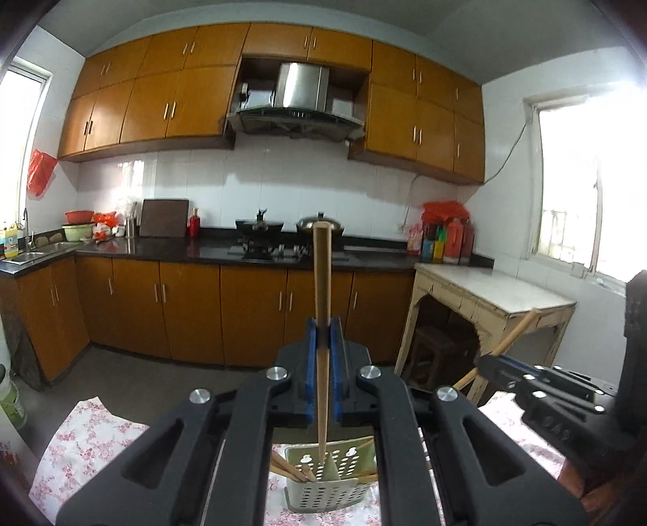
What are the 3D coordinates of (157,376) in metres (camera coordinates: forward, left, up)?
(1.180, 1.035, -0.706)

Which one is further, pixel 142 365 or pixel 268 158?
pixel 268 158

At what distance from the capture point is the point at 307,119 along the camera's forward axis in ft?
4.25

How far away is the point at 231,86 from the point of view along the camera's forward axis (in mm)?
1201

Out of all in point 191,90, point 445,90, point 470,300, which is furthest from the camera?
point 445,90

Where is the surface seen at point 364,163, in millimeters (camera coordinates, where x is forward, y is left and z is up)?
(1846, -330, 801)

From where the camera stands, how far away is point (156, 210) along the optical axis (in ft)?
5.12

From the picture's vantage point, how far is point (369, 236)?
6.504 ft

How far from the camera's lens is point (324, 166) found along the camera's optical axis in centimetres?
179.7

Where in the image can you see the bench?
(86,437)

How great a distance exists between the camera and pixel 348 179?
1852 mm

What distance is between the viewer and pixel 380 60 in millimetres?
1311

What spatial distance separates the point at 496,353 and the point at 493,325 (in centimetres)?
85.5

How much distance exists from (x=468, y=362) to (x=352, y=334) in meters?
0.92

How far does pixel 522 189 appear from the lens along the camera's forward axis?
4.268 feet

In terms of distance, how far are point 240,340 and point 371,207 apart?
1.38 m

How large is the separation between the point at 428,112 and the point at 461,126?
0.34m

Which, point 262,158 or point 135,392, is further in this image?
point 262,158
